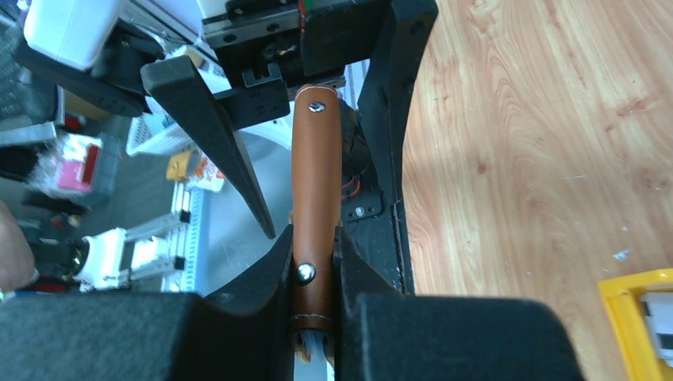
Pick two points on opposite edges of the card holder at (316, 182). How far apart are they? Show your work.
Real span ~ 1.6 cm
Opposite edges: (293, 224), (340, 224)
Span in pixels = 340 - 293 = 47 px
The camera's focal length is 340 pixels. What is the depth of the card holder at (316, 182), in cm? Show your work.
Depth = focal length * real span / span in pixels = 340 * 1.6 / 47 = 11.6 cm
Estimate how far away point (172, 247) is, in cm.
80.5
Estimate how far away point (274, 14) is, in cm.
15.1
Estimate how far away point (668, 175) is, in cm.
34.3
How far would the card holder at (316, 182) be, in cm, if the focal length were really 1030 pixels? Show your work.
Depth = focal length * real span / span in pixels = 1030 * 1.6 / 47 = 35.1 cm
